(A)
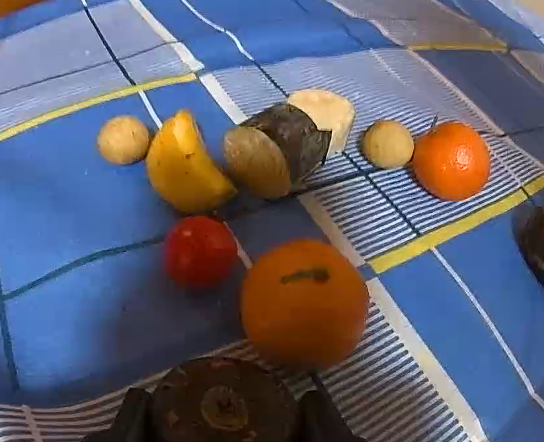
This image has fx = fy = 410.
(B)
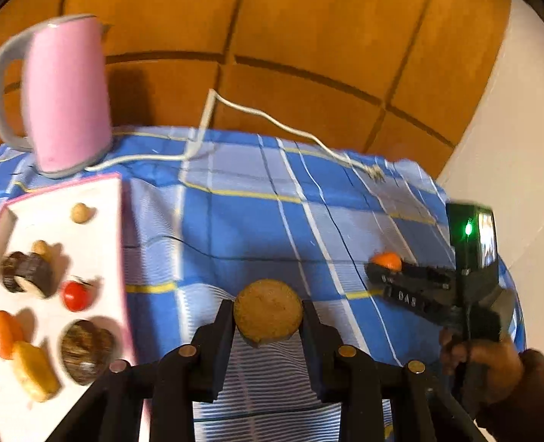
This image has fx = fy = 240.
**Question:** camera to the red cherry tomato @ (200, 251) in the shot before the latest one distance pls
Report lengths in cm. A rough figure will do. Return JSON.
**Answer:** {"result_cm": 13}

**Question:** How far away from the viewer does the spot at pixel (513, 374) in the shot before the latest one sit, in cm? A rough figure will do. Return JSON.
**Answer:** {"result_cm": 13}

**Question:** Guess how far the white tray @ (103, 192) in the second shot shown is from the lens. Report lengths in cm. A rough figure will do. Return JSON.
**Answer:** {"result_cm": 22}

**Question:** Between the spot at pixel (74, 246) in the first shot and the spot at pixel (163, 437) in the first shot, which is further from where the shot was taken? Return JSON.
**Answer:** {"result": "spot at pixel (74, 246) in the first shot"}

